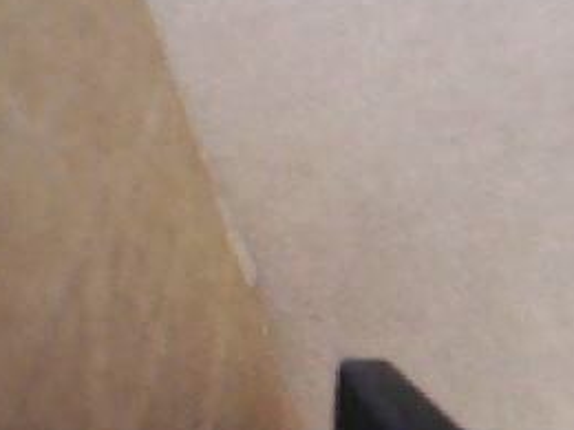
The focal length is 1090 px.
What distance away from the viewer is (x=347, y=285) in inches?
6.34

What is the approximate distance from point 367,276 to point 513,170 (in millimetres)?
25

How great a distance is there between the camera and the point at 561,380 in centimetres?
17.0

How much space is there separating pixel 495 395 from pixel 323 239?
0.04 m

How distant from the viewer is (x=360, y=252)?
15.9cm

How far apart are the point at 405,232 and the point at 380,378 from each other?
47mm

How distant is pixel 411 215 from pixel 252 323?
0.03m

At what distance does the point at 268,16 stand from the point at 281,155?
20 millimetres

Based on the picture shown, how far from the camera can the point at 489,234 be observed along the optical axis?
0.528 feet

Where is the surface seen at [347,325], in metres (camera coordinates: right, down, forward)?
(0.009, 0.016, 0.163)

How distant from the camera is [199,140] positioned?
0.15 metres

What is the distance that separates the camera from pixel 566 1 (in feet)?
0.49

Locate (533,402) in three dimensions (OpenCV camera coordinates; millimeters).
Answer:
(36, 28, 171)

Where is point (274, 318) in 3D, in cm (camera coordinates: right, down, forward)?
(-0.2, 1.5, 16.1)

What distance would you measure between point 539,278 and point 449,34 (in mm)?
39

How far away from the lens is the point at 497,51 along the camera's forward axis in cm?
15.2

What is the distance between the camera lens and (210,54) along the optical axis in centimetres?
14.7

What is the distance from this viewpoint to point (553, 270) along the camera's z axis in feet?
0.54
